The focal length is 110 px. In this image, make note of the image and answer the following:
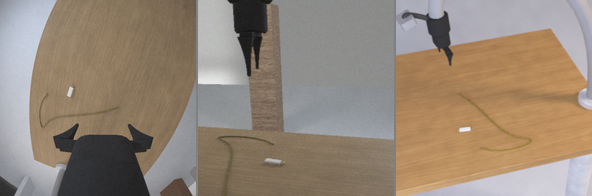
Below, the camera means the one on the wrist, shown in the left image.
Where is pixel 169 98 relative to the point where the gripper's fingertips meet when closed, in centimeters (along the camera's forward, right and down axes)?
(18.8, 26.8, -3.9)

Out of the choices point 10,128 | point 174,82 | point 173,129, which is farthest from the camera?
point 10,128

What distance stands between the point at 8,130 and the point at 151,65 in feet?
7.170

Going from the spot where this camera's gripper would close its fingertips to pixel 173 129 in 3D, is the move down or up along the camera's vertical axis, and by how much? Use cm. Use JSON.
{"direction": "down", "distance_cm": 10.4}

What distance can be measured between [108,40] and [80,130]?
0.340 m

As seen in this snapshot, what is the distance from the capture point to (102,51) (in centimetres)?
31.9

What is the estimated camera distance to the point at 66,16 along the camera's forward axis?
288 millimetres

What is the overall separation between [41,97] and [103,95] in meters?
0.235

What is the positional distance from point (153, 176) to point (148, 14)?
249.0cm

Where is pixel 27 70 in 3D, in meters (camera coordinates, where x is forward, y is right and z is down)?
(1.092, -0.884, -0.333)

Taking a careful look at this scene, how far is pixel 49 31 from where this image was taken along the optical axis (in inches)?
11.96

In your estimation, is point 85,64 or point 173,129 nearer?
point 85,64

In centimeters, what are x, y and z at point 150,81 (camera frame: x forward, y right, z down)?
(33.6, 18.1, -5.7)

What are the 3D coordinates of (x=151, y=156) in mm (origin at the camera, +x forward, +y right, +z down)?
(427, 260, 295)

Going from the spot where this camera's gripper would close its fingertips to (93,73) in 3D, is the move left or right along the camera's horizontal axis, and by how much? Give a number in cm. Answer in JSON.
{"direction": "left", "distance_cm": 2.2}

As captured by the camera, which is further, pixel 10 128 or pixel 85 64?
pixel 10 128

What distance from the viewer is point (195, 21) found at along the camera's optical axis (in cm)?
24.3

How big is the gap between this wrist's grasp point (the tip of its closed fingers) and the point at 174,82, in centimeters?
34.6

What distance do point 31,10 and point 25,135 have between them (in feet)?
5.948

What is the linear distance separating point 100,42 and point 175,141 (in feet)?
5.882

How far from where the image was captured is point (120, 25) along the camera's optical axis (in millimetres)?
291

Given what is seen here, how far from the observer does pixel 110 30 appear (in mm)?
298

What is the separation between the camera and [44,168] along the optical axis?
1.548m

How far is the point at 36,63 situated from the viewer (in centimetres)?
33.5

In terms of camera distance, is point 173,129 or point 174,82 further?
point 173,129

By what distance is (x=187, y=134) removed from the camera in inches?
48.98

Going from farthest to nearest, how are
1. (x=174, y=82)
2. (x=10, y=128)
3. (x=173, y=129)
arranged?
1. (x=10, y=128)
2. (x=173, y=129)
3. (x=174, y=82)
